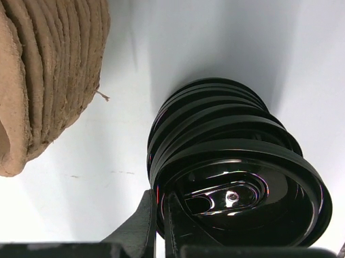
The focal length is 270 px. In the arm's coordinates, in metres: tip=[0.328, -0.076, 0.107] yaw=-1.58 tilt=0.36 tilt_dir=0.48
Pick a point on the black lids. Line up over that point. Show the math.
Black lids: at (208, 114)
Spot straight below the gripper: (181, 126)
Error right in the image ≈ 0.023 m
Error up in the image ≈ 0.042 m
Image right, in the arm's axes = (cos(yaw), sin(yaw)) = (cos(-1.58), sin(-1.58)) = (-0.009, -1.000)
Image up, in the arm's axes = (-sin(yaw), cos(yaw)) = (1.000, -0.009)
Move = error right × image right + error up × image up = 0.023 × (-0.009, -1.000) + 0.042 × (1.000, -0.009) = (0.042, -0.023) m
Goal = tip + move = (0.328, -0.076) + (0.042, -0.023) = (0.370, -0.099) m
Distance to move = √(0.042² + (-0.023)²) = 0.048 m
Already lined up (within 0.02 m)? 0.048 ≥ 0.02, so no
